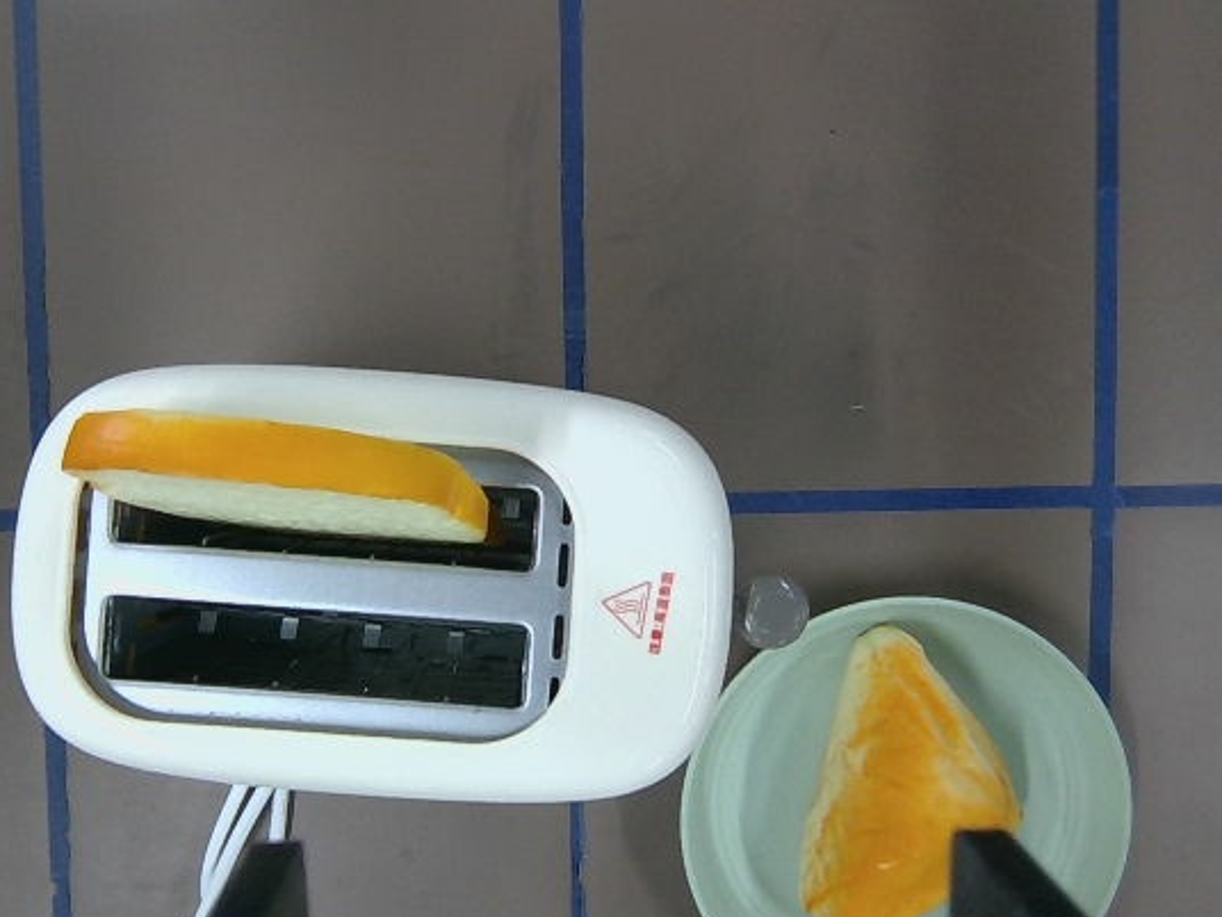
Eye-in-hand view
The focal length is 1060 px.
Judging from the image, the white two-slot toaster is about 22.0 cm long.
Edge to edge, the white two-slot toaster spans 12.9 cm.
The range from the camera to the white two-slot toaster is 32.5 cm.
